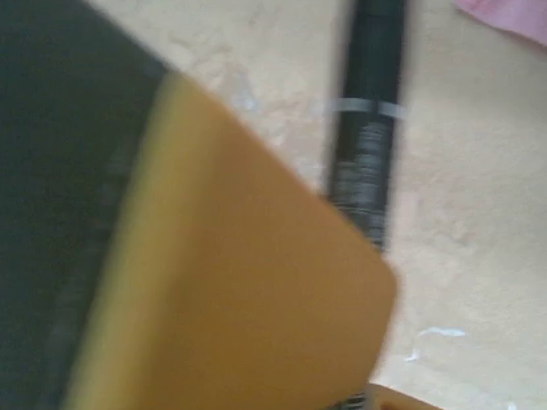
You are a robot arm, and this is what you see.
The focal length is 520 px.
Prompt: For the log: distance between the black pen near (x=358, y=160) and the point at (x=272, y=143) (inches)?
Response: around 9.2in

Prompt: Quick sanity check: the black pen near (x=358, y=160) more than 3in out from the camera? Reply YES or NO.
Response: NO

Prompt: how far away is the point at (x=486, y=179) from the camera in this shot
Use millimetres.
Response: around 222mm

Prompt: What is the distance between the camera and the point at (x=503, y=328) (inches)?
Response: around 8.2in

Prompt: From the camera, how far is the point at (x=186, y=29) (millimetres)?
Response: around 352mm

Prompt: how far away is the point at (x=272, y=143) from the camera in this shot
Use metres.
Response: around 0.295m

